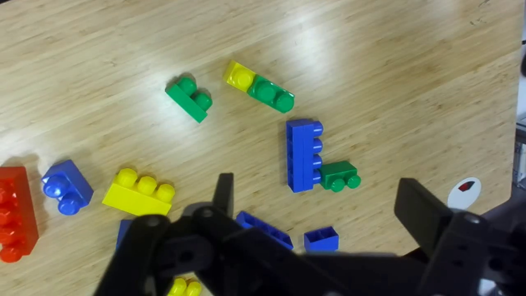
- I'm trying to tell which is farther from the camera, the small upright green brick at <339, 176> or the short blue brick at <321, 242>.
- The short blue brick is the more distant one.
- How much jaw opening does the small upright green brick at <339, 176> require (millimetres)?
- About 65 millimetres across.
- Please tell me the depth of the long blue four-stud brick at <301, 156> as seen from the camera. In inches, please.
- 20.1 inches, roughly.
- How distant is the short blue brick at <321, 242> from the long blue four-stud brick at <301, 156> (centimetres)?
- Roughly 21.4 centimetres in a straight line.
